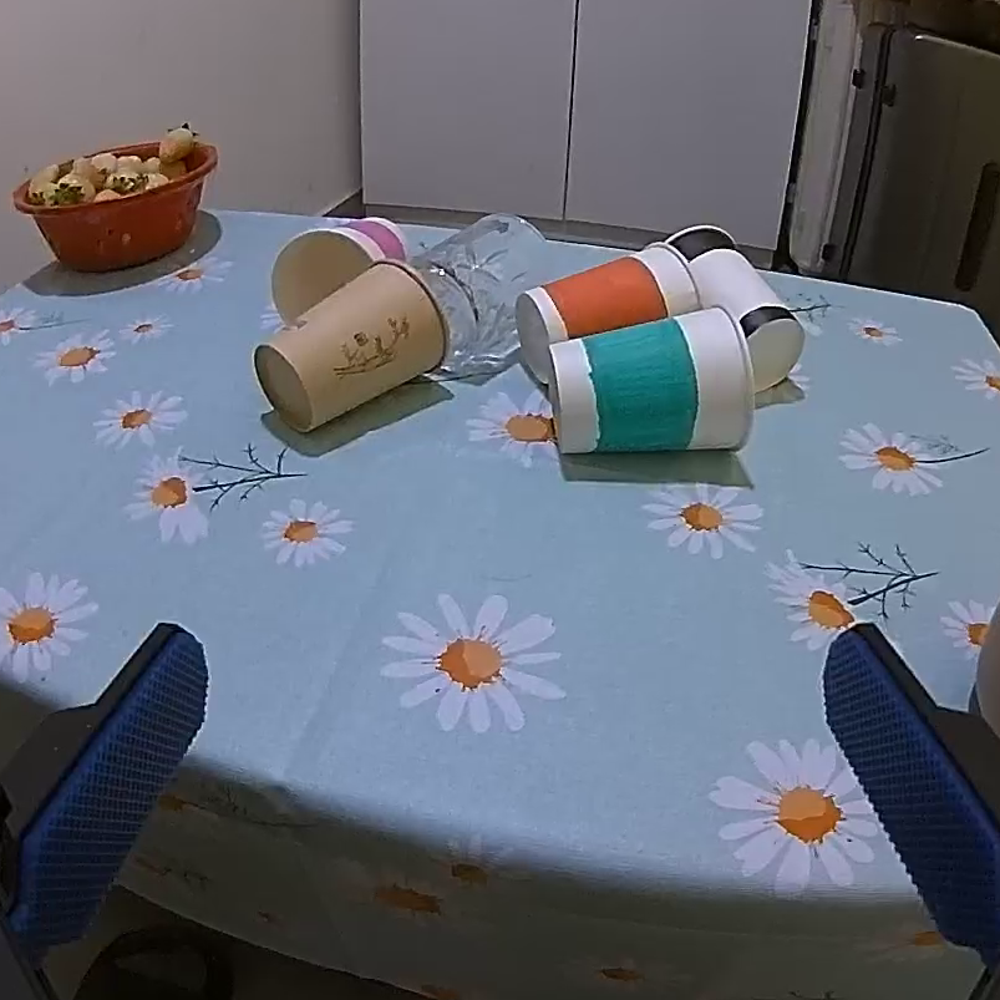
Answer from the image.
1. How wide does the tan paper cup at pixel 375,335 measure? (Unit: inches)
about 2.3 inches
2. What's your best estimate of how long the tan paper cup at pixel 375,335 is? (Unit: inches)
about 4.0 inches
